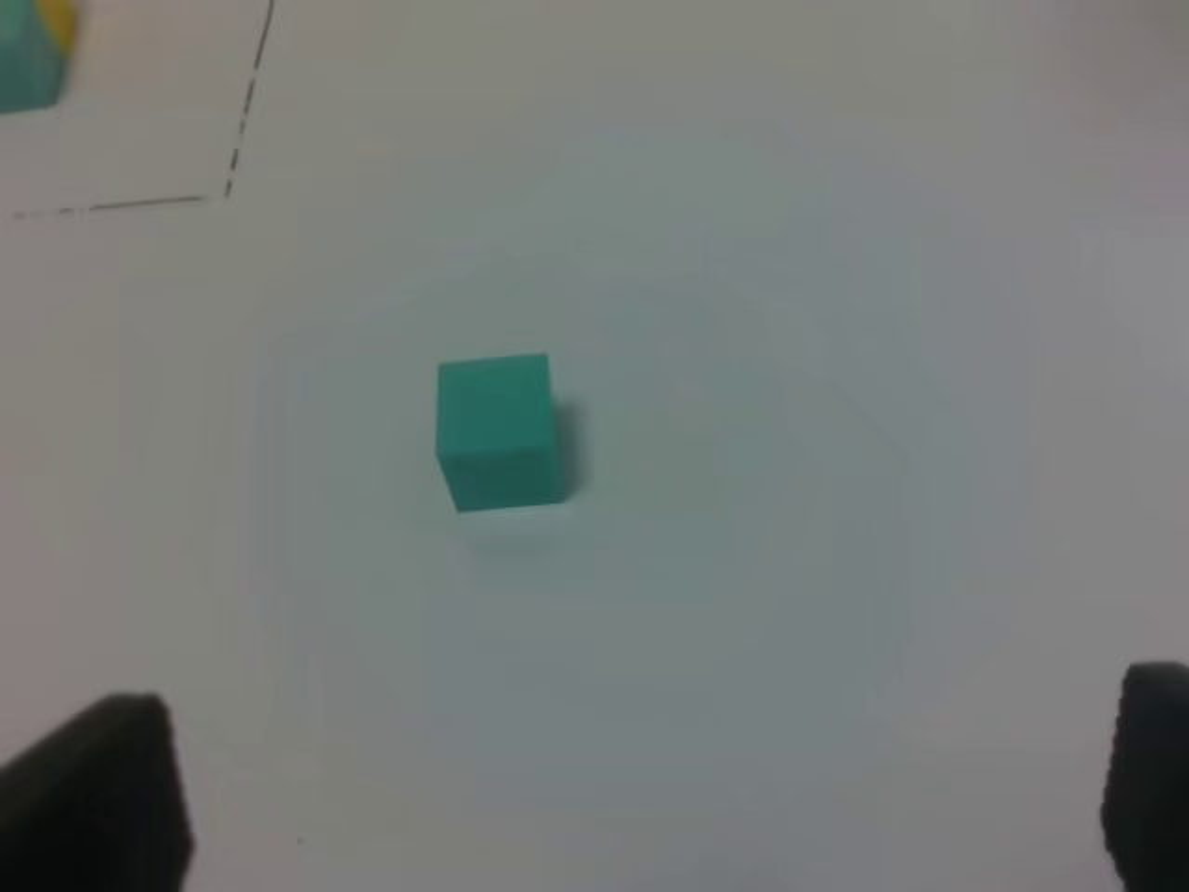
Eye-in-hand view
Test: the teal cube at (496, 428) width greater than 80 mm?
no

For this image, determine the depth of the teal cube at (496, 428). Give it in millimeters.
Its depth is about 390 mm.

